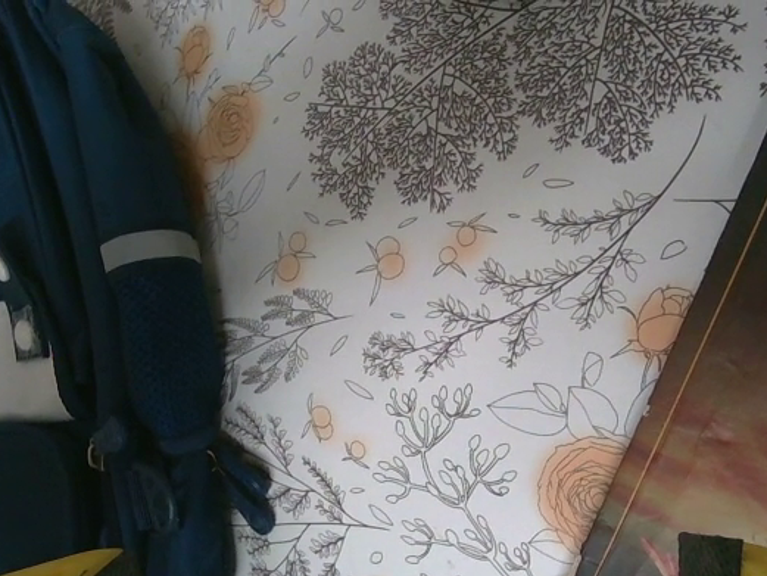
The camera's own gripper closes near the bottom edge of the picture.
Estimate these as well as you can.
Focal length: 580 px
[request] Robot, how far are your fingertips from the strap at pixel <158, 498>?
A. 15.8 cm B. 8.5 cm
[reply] A.
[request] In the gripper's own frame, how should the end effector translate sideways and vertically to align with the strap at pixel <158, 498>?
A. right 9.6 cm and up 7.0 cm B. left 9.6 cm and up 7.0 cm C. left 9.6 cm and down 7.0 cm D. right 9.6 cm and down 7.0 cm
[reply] C.
